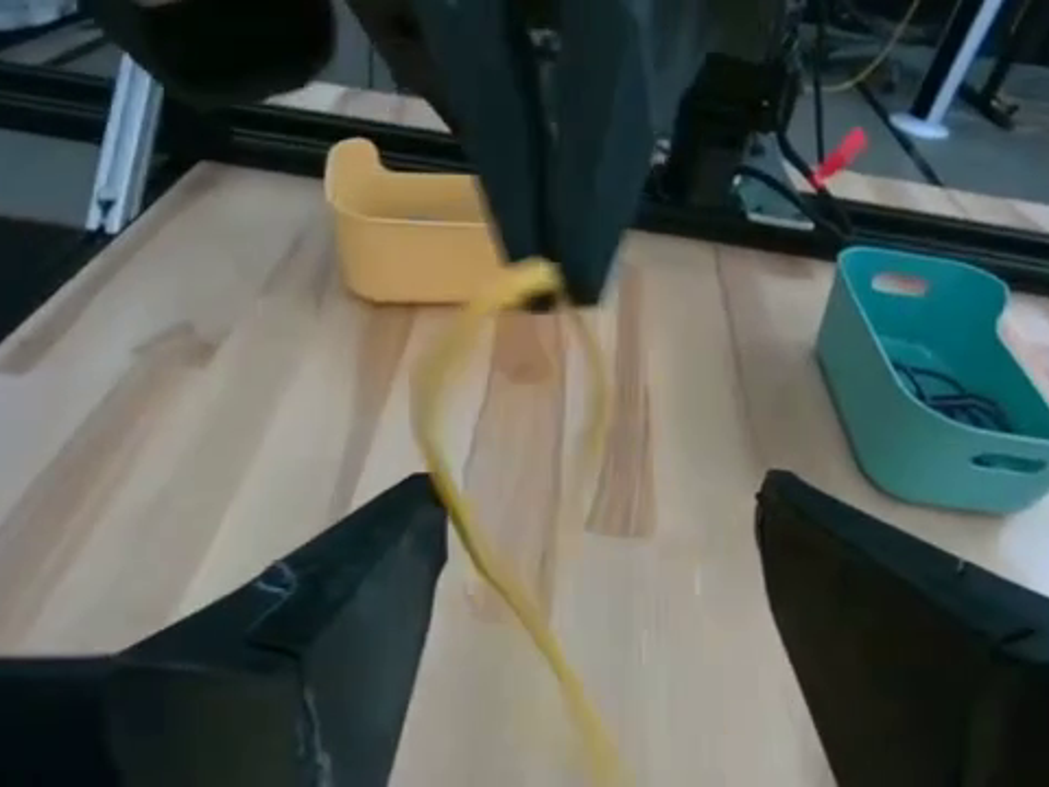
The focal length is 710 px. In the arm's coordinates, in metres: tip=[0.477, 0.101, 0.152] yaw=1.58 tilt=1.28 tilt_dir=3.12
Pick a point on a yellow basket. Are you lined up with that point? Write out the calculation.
Yellow basket: at (420, 248)
Going straight down, the gripper lands: below the image
Gap right in the image ≈ -0.066 m
Gap up in the image ≈ 0.272 m
Image right, in the arm's axes = (cos(yaw), sin(yaw)) = (cos(1.58), sin(1.58)) = (-0.009, 1.000)
Image up, in the arm's axes = (-sin(yaw), cos(yaw)) = (-1.000, -0.009)
Move = gap right * image right + gap up * image up = -0.066 * (-0.009, 1.000) + 0.272 * (-1.000, -0.009) = (-0.271, -0.068) m
Goal = tip + move = (0.477, 0.101) + (-0.271, -0.068) = (0.206, 0.033) m
Length of the move = sqrt((-0.271)^2 + (-0.068)^2) = 0.279 m
Lined up (within 0.02 m)? 0.279 >= 0.02, so no
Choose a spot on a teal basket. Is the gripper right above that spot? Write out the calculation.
Teal basket: at (910, 339)
Going straight down, the gripper lands: below the image
Gap right in the image ≈ 0.233 m
Gap up in the image ≈ 0.290 m
Image right, in the arm's axes = (cos(yaw), sin(yaw)) = (cos(1.58), sin(1.58)) = (-0.009, 1.000)
Image up, in the arm's axes = (-sin(yaw), cos(yaw)) = (-1.000, -0.009)
Move = gap right * image right + gap up * image up = 0.233 * (-0.009, 1.000) + 0.290 * (-1.000, -0.009) = (-0.292, 0.230) m
Goal = tip + move = (0.477, 0.101) + (-0.292, 0.230) = (0.185, 0.331) m
Length of the move = sqrt((-0.292)^2 + 0.230^2) = 0.372 m
Lined up (within 0.02 m)? 0.372 >= 0.02, so no
